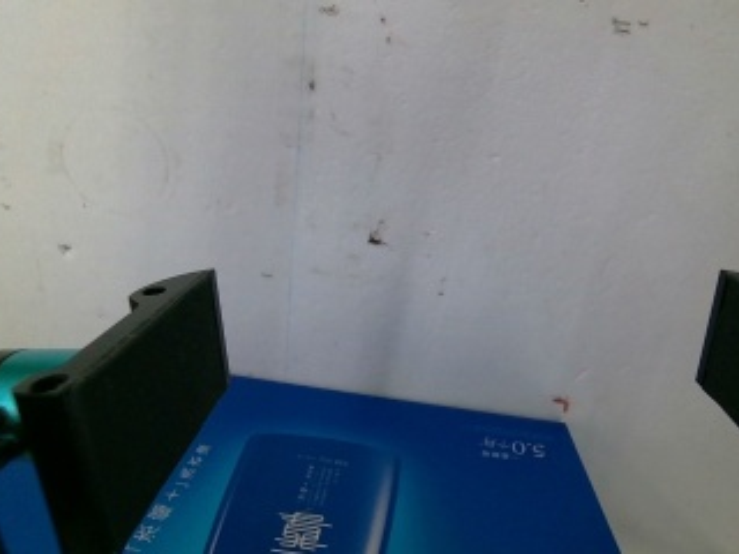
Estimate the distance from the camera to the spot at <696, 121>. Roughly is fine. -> 8 in
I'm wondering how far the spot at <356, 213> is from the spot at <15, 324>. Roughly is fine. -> 8 in
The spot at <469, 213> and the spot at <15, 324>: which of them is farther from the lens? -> The spot at <15, 324>
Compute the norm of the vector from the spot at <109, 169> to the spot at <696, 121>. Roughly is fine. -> 11 in
